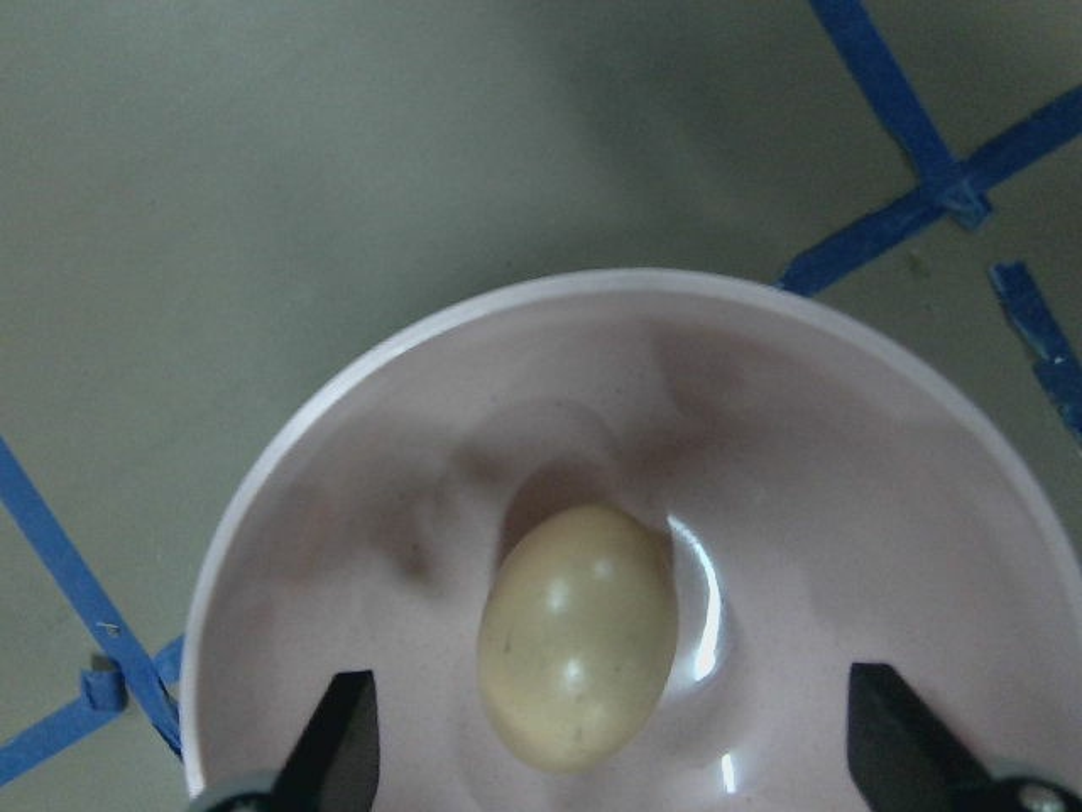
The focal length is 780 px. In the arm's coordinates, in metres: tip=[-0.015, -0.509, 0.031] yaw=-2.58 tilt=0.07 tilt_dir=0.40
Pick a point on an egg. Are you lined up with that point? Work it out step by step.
Egg: pixel (577, 638)
Spot straight below the gripper: (606, 689)
Gap right in the image ≈ -0.006 m
Gap up in the image ≈ 0.012 m
Image right, in the arm's axes = (cos(yaw), sin(yaw)) = (cos(-2.58), sin(-2.58)) = (-0.846, -0.533)
Image up, in the arm's axes = (-sin(yaw), cos(yaw)) = (0.533, -0.846)
Move = gap right · image right + gap up · image up = -0.006 · (-0.846, -0.533) + 0.012 · (0.533, -0.846) = (0.011, -0.007) m
New position = tip + move = (-0.015, -0.509) + (0.011, -0.007) = (-0.004, -0.516) m
Distance to move = √(0.011² + (-0.007)²) = 0.013 m
Lined up (within 0.02 m)? 0.013 < 0.02, so yes
